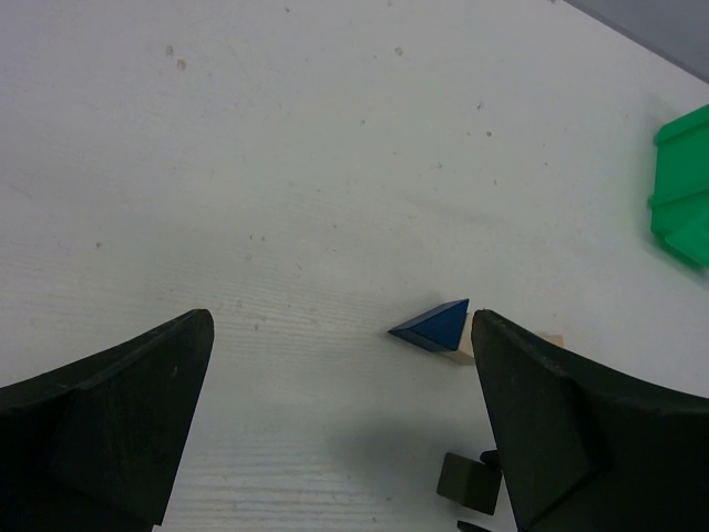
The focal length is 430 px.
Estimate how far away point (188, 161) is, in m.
0.27
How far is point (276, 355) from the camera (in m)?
0.27
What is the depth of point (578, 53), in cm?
47.7
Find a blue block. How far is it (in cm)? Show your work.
Location: (434, 331)
Edge pixels: (426, 311), (445, 350)
Span in pixels = √((445 − 426)² + (350 − 311)²) = 43 px
Physical span ≈ 3.0 cm
Depth = focal length × physical span / span in pixels = 430 × 3.0 / 43 = 30.0 cm
